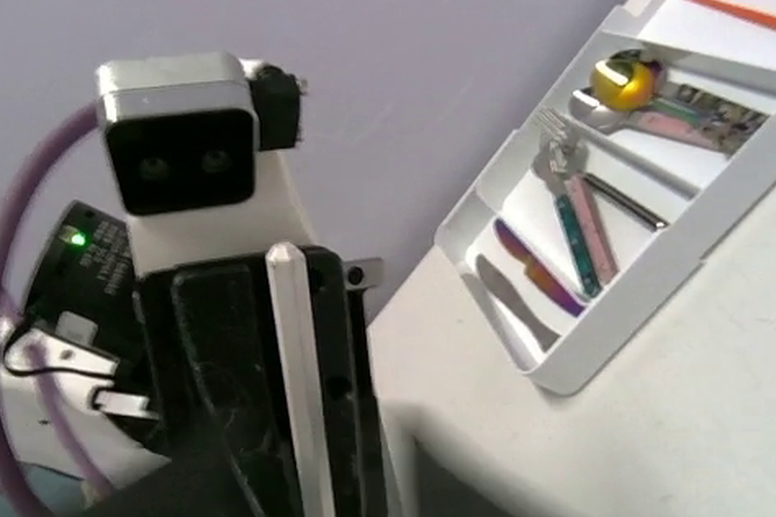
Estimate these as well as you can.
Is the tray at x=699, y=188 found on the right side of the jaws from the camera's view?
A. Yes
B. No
A. Yes
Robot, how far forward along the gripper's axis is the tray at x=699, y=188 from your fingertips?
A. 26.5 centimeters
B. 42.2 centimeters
A. 26.5 centimeters
